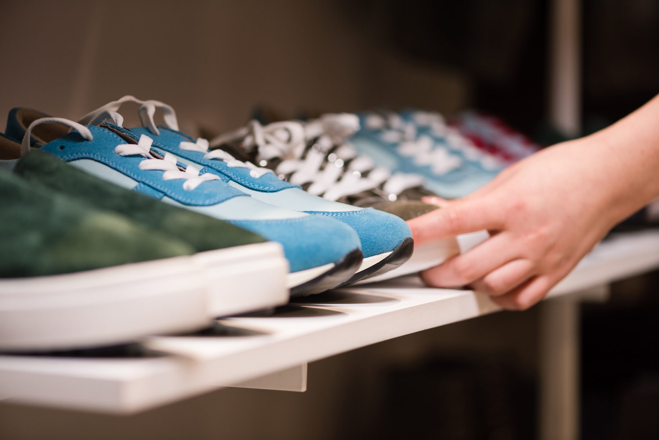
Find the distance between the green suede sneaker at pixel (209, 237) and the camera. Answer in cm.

About 44 cm.

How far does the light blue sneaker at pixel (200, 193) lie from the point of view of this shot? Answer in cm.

It's about 49 cm away.

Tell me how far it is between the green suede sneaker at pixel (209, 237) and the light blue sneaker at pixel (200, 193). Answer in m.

Straight line: 0.06 m.

